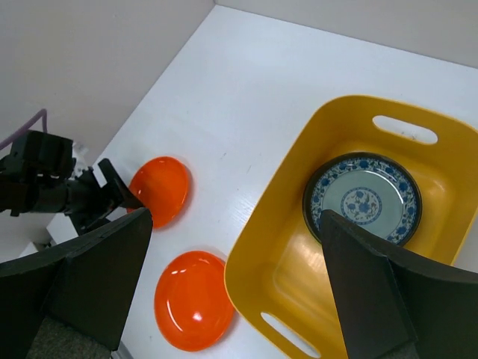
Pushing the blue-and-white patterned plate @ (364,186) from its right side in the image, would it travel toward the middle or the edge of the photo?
the middle
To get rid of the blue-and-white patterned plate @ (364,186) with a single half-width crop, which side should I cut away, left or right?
right
